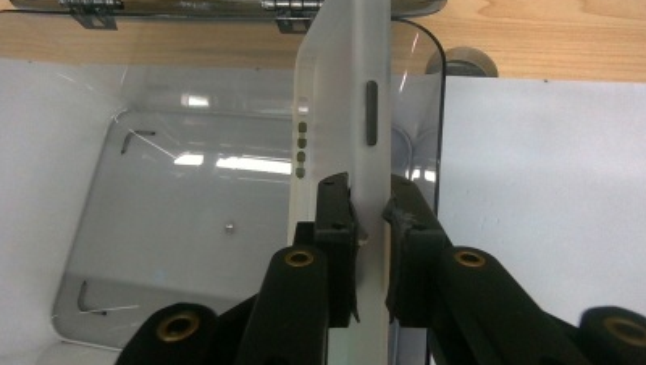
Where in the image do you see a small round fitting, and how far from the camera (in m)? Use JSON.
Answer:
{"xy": [461, 63], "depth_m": 0.263}

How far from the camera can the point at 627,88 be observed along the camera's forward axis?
0.223 meters

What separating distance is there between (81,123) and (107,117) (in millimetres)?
21

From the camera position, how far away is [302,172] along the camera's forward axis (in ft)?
0.697

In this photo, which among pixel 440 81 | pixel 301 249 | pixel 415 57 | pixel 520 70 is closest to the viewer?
pixel 301 249

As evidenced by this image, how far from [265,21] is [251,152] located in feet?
0.337

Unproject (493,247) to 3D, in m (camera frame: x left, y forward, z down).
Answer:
(-0.102, 0.207, 0.039)

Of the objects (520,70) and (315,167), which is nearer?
(315,167)

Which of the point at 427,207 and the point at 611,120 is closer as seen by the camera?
the point at 427,207

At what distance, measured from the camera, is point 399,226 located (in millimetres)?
79

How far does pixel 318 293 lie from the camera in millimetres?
63

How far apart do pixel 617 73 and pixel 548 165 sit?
0.332 feet

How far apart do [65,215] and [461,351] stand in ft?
0.923

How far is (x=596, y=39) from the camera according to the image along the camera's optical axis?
0.834ft

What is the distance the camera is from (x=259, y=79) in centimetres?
26.0

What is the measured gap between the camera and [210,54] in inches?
10.72

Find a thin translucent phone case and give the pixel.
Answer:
[348, 96]

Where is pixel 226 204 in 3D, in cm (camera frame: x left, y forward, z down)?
(6.4, 23.7, 1.5)

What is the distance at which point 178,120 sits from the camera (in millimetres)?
260
